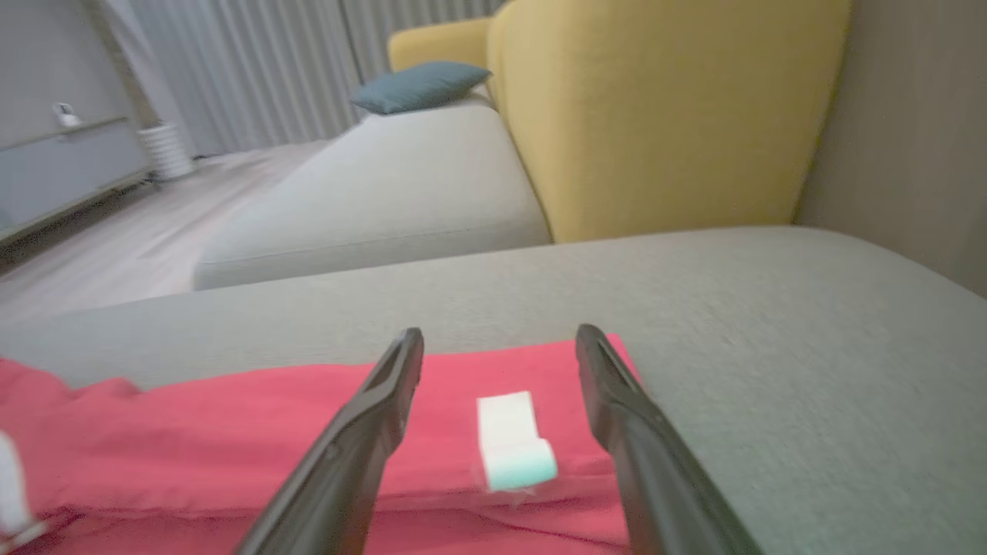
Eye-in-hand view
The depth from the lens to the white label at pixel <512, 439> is 16.5 cm.
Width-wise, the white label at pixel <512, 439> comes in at 2.6 cm.
